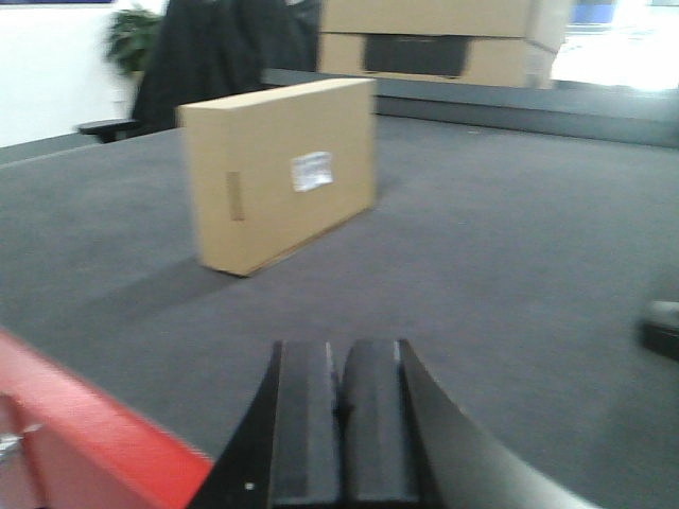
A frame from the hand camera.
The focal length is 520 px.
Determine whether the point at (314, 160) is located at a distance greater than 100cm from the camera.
No
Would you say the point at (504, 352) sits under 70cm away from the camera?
Yes
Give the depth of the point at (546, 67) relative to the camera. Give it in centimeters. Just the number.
125.3
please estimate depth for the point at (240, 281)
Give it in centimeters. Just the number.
47.1
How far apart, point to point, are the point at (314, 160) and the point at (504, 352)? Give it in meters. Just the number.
0.260
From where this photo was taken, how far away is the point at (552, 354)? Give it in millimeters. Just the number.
375
